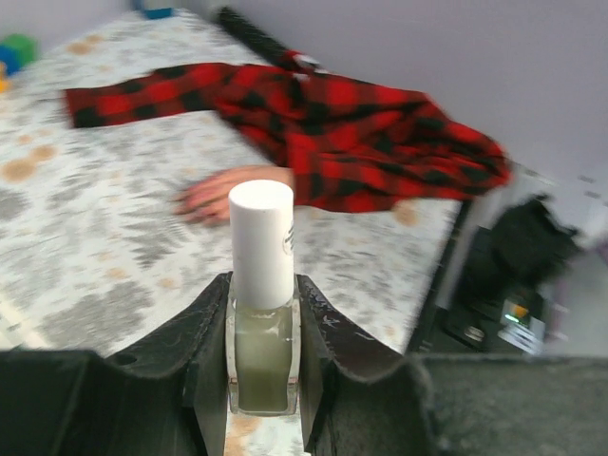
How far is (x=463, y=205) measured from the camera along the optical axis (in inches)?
26.15

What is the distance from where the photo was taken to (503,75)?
0.687 metres

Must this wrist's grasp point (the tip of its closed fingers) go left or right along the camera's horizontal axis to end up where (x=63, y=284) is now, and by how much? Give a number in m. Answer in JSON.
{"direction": "left", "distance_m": 0.247}

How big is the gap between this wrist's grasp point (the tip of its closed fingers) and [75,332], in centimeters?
34.0

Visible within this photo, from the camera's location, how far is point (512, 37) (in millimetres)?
648

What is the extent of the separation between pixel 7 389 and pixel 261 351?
8.0 centimetres

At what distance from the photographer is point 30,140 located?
1.724 feet

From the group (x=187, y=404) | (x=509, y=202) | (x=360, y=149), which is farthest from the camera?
(x=509, y=202)

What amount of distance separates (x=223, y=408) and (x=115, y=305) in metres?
0.361

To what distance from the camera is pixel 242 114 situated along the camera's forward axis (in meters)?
0.630

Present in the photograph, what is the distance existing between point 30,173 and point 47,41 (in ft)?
0.988

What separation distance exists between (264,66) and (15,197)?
42.2cm

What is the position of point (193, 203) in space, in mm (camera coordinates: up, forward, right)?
(31, 510, -141)

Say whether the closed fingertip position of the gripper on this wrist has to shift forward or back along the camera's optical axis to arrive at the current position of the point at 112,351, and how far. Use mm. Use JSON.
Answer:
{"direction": "forward", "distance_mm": 245}

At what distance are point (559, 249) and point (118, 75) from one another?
66.6cm

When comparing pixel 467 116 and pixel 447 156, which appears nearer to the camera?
pixel 447 156

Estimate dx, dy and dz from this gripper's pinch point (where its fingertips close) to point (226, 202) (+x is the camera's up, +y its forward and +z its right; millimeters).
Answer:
(52, 364, -84)

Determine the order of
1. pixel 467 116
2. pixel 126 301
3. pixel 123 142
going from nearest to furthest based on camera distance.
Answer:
pixel 126 301, pixel 123 142, pixel 467 116

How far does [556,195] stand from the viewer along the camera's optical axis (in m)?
0.449

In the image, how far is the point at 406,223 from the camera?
0.607 m

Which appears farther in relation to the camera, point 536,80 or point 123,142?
point 536,80

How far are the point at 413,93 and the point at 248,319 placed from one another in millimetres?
624

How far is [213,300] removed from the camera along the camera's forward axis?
0.113 m

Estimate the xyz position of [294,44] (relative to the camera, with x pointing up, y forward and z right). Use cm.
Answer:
(36.0, 80.3, -1.9)

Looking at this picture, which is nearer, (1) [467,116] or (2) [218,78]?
(2) [218,78]

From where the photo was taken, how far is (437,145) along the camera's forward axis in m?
0.663

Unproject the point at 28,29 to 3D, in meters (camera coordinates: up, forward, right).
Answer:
(0.318, 0.615, -0.442)
